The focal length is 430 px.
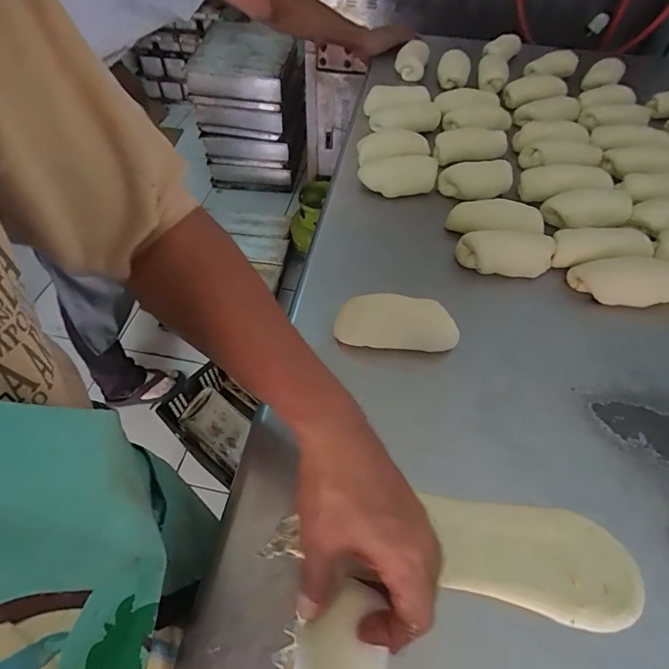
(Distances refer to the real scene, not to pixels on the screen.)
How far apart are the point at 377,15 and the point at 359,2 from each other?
89 mm

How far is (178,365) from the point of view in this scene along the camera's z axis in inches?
59.90

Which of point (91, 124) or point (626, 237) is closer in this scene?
point (91, 124)

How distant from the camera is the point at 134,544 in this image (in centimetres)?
23.4

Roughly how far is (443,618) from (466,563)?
231mm

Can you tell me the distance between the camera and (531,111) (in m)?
0.742

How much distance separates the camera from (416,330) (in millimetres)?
440

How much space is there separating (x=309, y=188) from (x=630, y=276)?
4.556ft

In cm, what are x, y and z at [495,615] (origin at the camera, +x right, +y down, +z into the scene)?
(18.3, 31.9, 48.9)

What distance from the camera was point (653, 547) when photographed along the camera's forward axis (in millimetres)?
372

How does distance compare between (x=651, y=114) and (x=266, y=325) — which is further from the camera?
(x=651, y=114)

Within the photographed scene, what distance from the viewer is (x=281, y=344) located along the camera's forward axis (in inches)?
11.43

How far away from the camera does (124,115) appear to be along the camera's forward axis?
251 millimetres

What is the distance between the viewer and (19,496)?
0.172 metres

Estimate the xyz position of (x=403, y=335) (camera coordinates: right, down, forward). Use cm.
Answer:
(7.1, 0.1, 44.5)

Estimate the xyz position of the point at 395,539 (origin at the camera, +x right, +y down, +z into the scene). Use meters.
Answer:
(0.035, 0.118, 0.248)

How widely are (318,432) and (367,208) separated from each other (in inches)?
18.67

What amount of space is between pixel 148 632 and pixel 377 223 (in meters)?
0.564

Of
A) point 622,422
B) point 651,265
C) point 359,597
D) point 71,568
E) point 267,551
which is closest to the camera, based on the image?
point 71,568

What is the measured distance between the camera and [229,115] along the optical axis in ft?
6.721

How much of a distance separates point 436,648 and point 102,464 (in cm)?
47.7

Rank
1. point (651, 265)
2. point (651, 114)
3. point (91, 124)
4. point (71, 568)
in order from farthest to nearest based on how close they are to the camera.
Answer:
point (651, 114)
point (651, 265)
point (91, 124)
point (71, 568)
